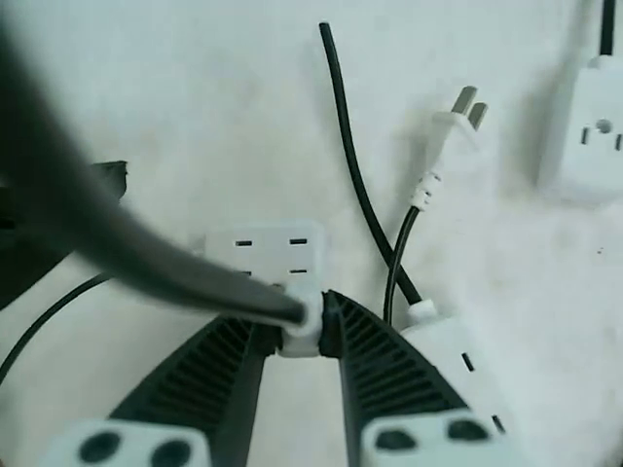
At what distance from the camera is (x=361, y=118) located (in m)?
0.194

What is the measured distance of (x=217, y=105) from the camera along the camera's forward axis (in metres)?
0.201

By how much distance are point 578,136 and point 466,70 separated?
0.184ft

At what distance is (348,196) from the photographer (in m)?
0.189

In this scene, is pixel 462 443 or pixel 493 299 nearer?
pixel 462 443

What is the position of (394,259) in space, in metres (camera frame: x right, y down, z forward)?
(0.030, 0.010, 0.176)

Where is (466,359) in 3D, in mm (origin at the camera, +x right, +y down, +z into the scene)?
(52, 45, 157)

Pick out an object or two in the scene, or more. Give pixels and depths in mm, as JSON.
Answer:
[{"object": "white plug", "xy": [300, 339], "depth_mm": 121}, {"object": "loose plug", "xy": [450, 127], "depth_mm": 173}, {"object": "flat white outlet socket", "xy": [265, 248], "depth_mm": 180}]

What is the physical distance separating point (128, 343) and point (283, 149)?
107 mm

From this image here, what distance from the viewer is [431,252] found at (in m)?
0.182

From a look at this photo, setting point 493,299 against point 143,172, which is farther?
point 143,172

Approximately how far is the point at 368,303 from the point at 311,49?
117 mm

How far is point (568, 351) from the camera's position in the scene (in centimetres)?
17.1

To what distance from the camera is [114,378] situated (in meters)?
0.186

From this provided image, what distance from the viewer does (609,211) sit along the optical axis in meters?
0.178

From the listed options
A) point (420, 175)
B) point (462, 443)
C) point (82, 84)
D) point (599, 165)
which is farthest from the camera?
point (82, 84)

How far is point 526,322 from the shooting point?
174 mm

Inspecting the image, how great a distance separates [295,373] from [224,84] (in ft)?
0.434
